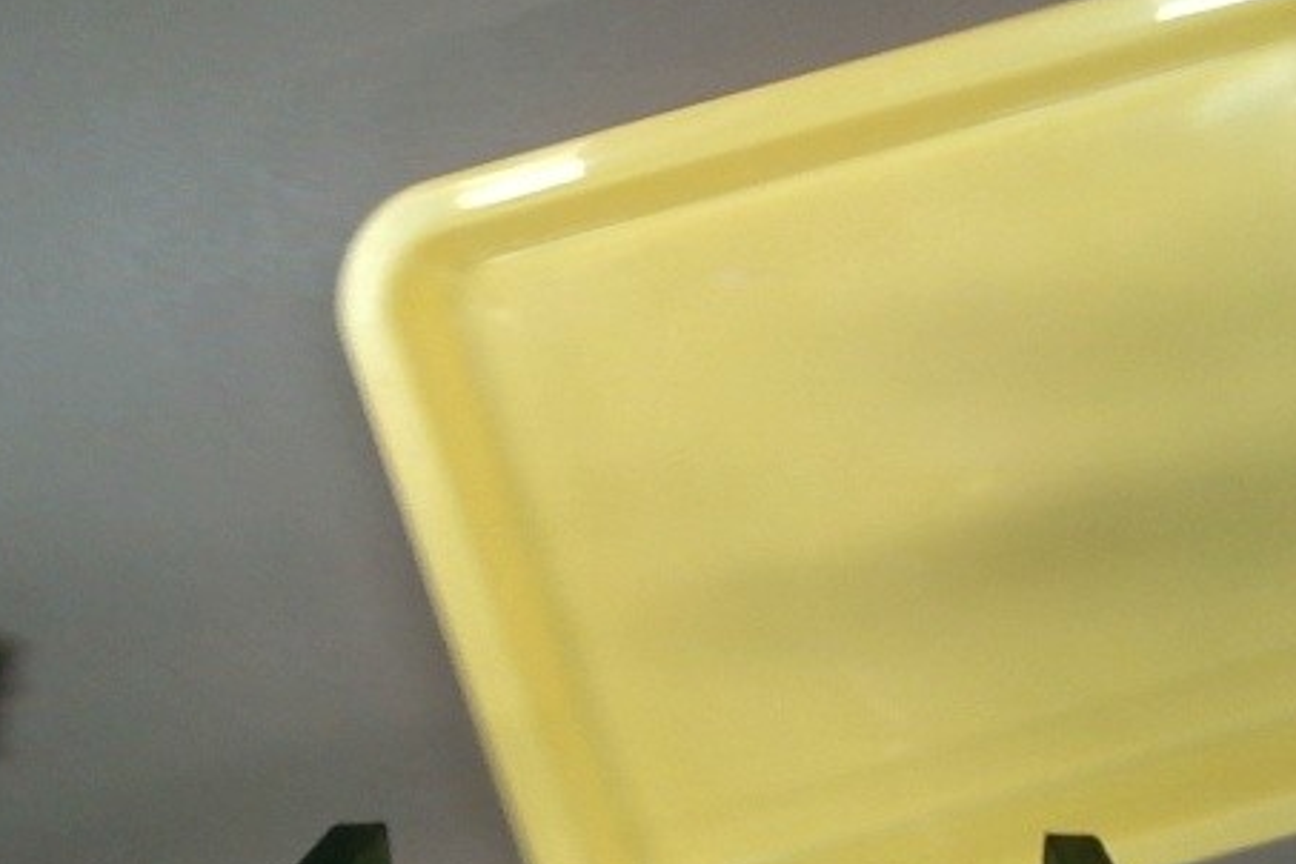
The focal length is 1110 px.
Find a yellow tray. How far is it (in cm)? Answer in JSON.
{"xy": [936, 453], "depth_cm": 35.5}
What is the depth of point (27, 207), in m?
0.330
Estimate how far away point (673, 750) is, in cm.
37.1
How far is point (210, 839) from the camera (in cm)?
36.8
